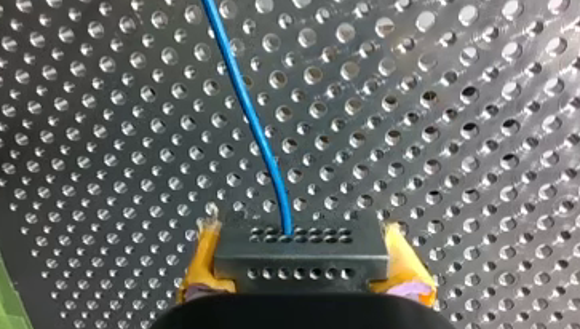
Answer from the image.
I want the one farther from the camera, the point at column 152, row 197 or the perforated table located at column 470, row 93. point at column 152, row 197
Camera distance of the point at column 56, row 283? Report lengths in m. 0.375
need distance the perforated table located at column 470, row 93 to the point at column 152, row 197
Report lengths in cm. 20.7
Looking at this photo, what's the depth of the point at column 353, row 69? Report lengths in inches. 10.3
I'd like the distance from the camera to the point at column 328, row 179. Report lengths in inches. 11.5
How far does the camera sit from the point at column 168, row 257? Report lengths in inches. 13.5
